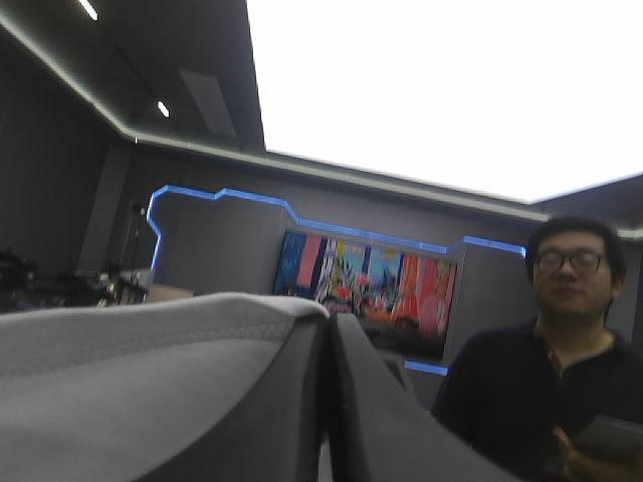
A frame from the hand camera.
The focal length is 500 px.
Relative to the camera, pixel 412,159 sits at a depth of 11 ft.
Relative to the camera, pixel 578,17 sits at a depth of 6 ft.
Relative to the camera, pixel 447,79 sits at a depth of 8 ft.
Relative to the camera, pixel 353,104 sits at a depth of 9 ft.
Relative to the camera, pixel 233,76 sits at a depth of 9 ft.
Relative to the camera, pixel 389,148 sits at a depth of 11 ft.
The distance of pixel 412,159 from pixel 447,79 is about 4 ft.
